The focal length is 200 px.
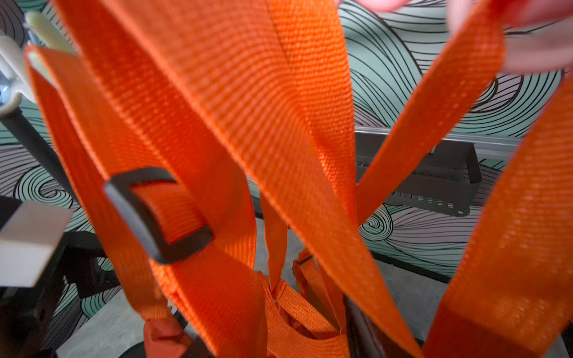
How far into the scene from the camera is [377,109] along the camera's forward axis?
0.443m

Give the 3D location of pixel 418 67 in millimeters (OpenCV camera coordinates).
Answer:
(235, -189, 371)

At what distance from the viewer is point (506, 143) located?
36.3 cm

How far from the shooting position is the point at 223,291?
6.8 centimetres

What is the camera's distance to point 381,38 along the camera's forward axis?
375mm

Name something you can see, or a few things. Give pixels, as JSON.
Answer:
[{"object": "hanging straps", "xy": [248, 93]}]

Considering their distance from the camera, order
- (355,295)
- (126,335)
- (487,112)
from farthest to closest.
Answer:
(126,335) → (487,112) → (355,295)

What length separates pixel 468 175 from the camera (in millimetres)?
321

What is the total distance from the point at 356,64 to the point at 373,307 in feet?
1.477

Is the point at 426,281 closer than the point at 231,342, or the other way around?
the point at 231,342

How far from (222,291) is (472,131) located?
496 millimetres

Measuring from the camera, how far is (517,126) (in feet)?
1.134

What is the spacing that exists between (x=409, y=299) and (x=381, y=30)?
59.9 centimetres

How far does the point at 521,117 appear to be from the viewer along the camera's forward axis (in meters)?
0.337

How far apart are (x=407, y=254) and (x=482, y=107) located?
425mm

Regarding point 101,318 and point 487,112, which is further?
point 101,318

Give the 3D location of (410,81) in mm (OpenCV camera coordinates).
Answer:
(229, -172, 388)

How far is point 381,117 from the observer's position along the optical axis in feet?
1.467
